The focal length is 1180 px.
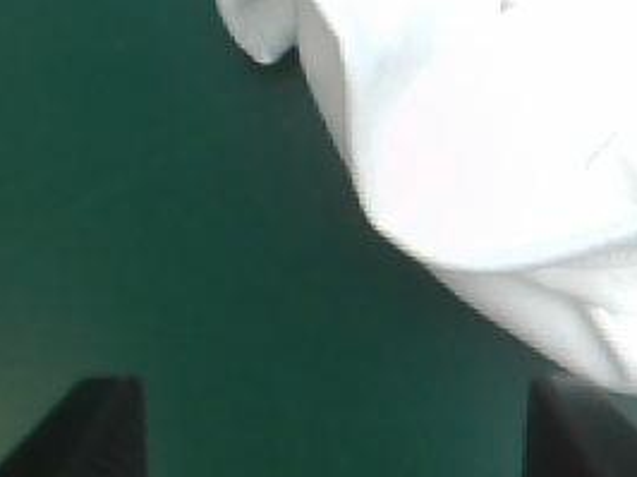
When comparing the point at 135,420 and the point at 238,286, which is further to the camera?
the point at 238,286

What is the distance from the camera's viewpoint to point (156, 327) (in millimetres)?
300

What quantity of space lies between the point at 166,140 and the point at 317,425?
0.264ft

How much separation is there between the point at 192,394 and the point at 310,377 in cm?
3.0

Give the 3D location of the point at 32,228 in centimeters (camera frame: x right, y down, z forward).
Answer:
(-7.3, -0.3, 30.3)

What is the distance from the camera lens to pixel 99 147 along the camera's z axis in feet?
0.98

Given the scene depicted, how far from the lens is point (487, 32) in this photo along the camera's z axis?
277 mm

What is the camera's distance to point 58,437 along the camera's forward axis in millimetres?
102

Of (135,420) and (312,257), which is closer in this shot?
(135,420)

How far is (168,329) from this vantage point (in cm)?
30.0

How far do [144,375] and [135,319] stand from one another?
0.01 meters

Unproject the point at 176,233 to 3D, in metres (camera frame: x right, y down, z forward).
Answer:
(-0.036, -0.001, 0.299)

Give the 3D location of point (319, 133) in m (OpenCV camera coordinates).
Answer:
(0.000, -0.026, 0.294)

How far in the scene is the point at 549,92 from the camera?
278 mm

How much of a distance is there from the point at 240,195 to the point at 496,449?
8.8 centimetres

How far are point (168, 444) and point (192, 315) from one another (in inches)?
1.29

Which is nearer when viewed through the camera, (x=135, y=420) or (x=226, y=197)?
(x=135, y=420)

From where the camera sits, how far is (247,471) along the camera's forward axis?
0.983 ft

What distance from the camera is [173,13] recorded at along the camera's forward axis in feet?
0.97

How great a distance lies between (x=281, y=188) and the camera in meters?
0.29
